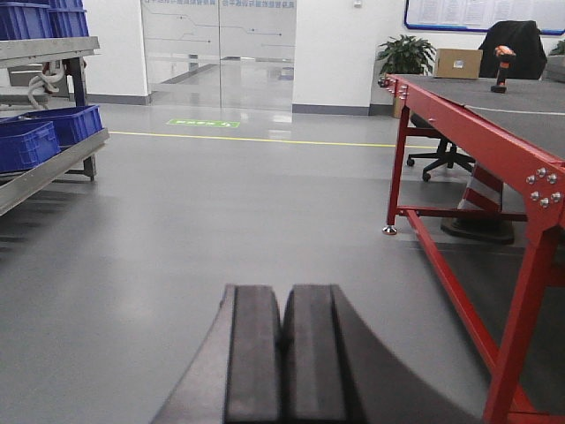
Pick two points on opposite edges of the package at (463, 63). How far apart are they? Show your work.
Actual size ~ 22.9 cm
Edges: (436, 62), (480, 64)
Size in pixels = sqrt((480 - 436)**2 + (64 - 62)**2) = 44 px
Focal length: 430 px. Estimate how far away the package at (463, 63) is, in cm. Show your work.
Depth = focal length * actual size / size in pixels = 430 * 22.9 / 44 = 223.8 cm
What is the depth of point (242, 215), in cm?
243.4
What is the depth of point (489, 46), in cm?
311.9
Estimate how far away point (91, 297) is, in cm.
167.4
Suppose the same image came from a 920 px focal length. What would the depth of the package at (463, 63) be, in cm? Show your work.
Depth = focal length * actual size / size in pixels = 920 * 22.9 / 44 = 478.8 cm
